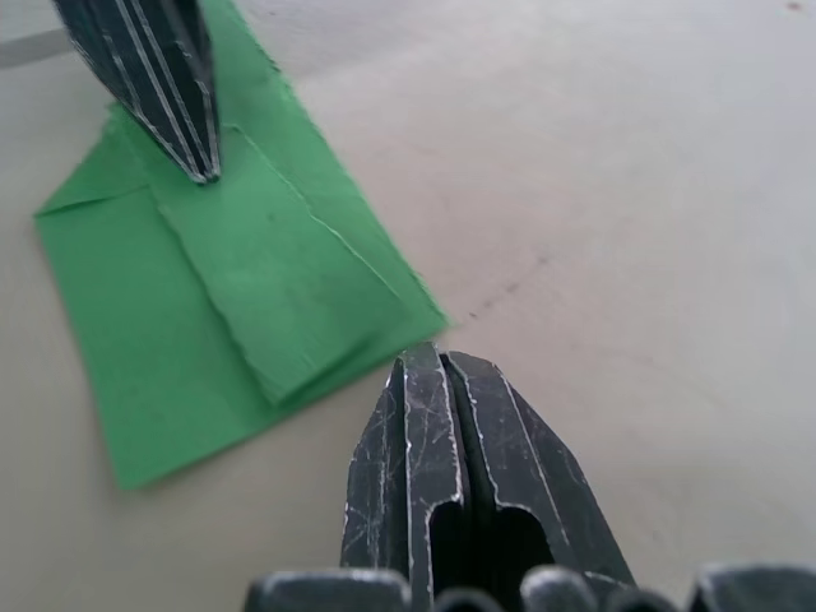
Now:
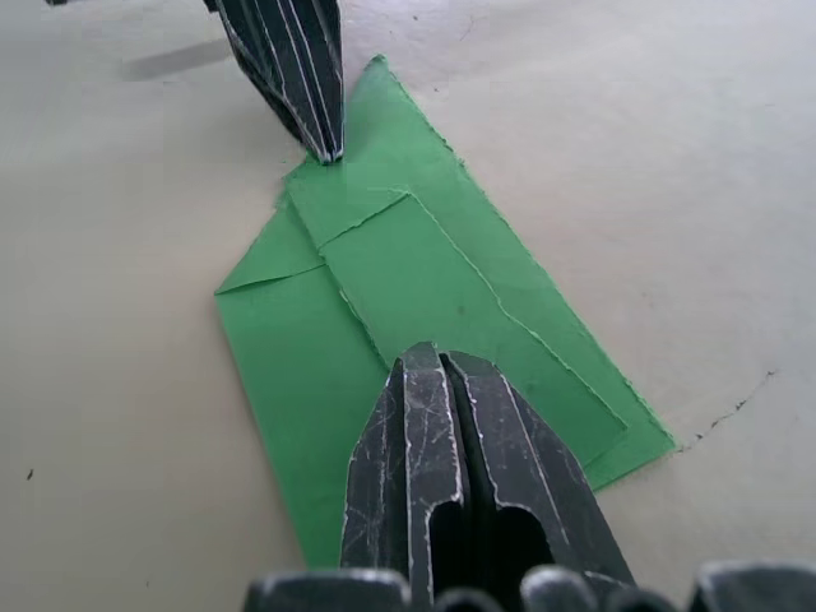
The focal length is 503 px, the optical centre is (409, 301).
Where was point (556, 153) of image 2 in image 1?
[379, 71]
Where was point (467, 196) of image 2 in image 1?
[289, 115]
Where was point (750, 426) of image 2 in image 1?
[517, 304]
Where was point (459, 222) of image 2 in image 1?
[279, 139]
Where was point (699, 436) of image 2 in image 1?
[472, 315]
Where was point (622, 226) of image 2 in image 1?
[431, 137]
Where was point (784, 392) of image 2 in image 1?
[551, 274]
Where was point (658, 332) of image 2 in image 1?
[449, 229]
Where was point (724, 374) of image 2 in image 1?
[502, 262]
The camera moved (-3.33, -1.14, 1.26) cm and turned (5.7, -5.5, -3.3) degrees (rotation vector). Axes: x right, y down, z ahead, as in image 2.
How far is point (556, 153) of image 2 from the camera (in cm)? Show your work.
Match in image 1: (379, 71)
Lens distortion: small
Corrected for the turn = (379, 71) rotated by (-5.7, 5.5, 3.3) degrees = (439, 129)
Parallax in x = 439 - 556 = -117 px
Pixels from centre = 439 - 409 = 30 px
Depth = (focal length × move right - pixels from centre × move ahead) / parallax = (503 × (-3.33) - 30 × 1.26) / (-117) = (-1674.99 - 37.8) / (-117) = -1712.79 / (-117) = 14.6 cm
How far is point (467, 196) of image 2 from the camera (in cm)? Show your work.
Match in image 1: (289, 115)
Lens distortion: small
Corrected for the turn = (289, 115) rotated by (-5.7, 5.5, 3.3) degrees = (351, 168)
Parallax in x = 351 - 467 = -116 px
Pixels from centre = 351 - 409 = -58 px
Depth = (focal length × move right - pixels from centre × move ahead) / parallax = (503 × (-3.33) - (-58) × 1.26) / (-116) = (-1674.99 - (-73.08)) / (-116) = -1601.91 / (-116) = 13.8 cm
